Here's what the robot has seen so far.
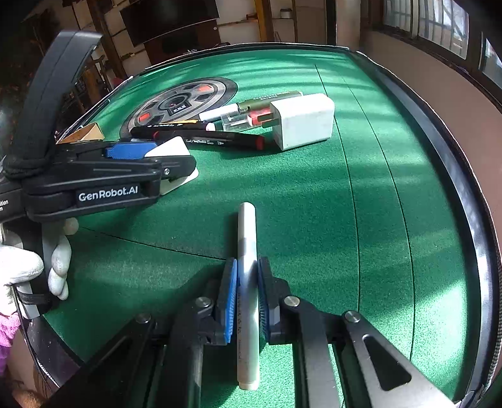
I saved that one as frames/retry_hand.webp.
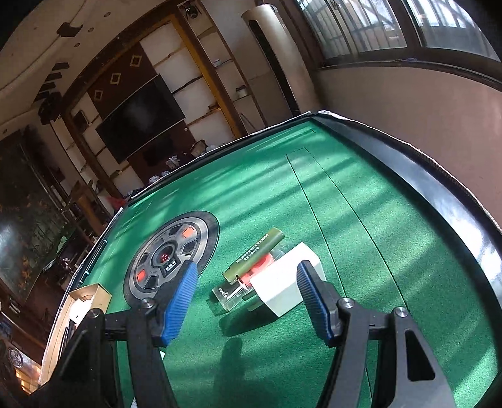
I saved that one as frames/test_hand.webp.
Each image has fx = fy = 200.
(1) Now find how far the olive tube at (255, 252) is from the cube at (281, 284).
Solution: About 0.068 m
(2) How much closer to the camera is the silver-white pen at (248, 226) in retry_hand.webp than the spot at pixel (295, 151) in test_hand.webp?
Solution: 0.292 m
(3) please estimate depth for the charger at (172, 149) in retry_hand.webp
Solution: About 0.179 m
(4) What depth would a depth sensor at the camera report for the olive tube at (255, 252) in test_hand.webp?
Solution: About 0.205 m
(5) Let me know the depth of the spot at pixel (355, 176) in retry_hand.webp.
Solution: About 0.161 m
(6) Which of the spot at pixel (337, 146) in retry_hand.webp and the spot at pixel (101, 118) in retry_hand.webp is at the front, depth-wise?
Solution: The spot at pixel (337, 146) in retry_hand.webp
